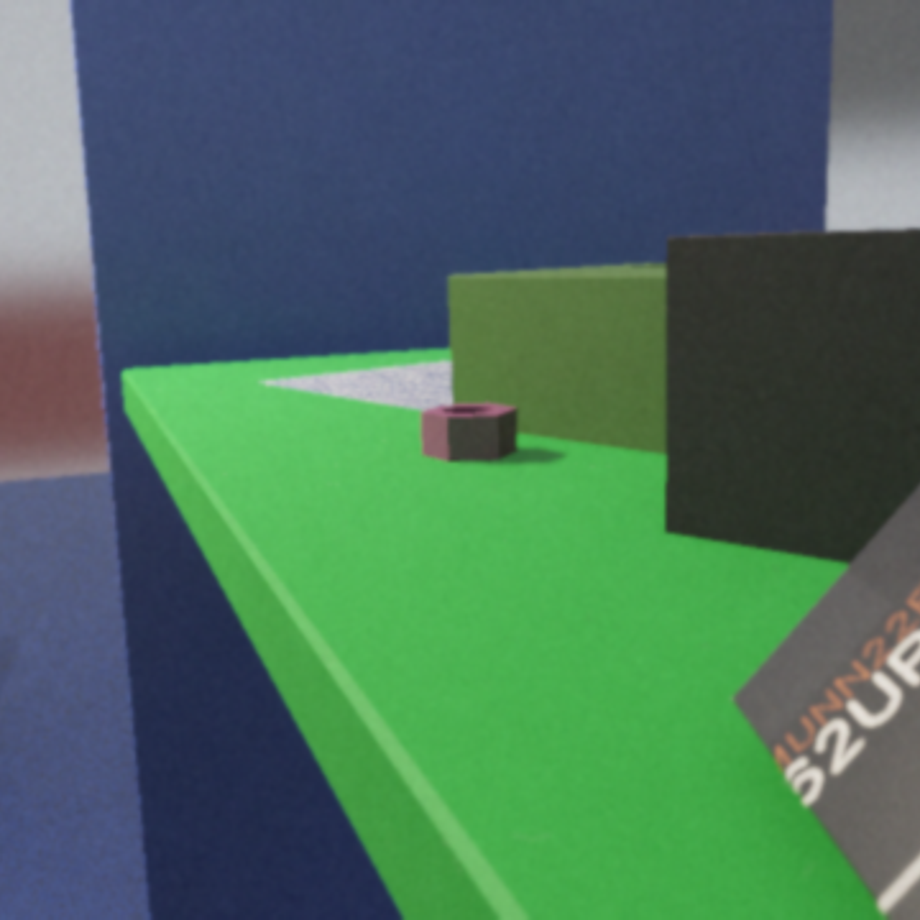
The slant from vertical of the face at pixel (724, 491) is 0°.
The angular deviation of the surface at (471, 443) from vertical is 0°.
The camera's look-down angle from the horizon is 11°.
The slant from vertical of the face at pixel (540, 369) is 0°.
